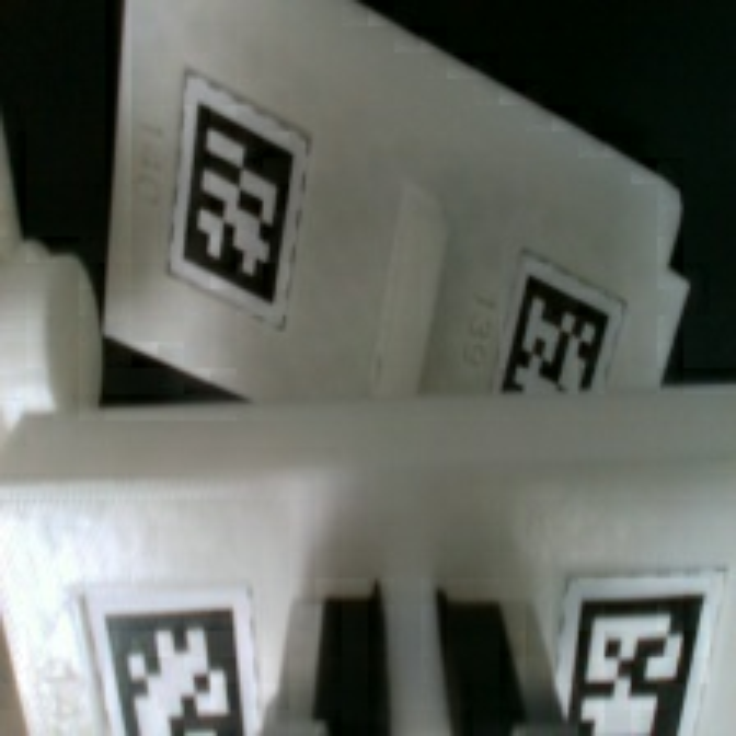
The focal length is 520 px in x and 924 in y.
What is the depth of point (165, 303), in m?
0.115
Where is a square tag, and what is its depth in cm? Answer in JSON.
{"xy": [241, 169], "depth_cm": 11.0}
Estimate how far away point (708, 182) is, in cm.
12.8
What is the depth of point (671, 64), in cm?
12.2
